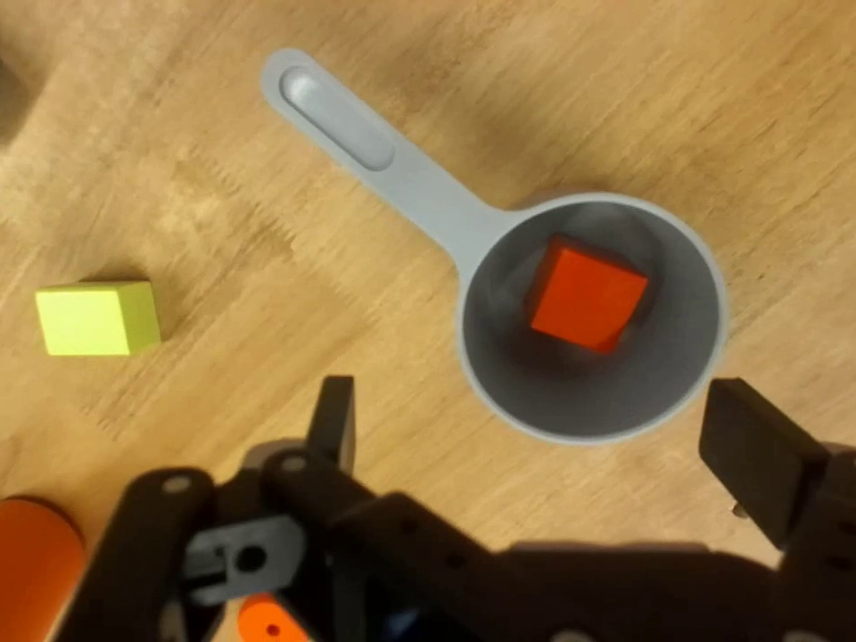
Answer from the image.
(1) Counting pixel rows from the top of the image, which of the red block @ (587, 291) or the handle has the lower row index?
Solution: The handle.
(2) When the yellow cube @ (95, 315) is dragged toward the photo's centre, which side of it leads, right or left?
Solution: Right.
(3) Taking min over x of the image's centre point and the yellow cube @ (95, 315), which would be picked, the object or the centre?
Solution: The object.
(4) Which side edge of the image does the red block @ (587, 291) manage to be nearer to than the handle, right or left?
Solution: Right.
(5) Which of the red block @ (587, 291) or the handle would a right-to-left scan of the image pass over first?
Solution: The red block.
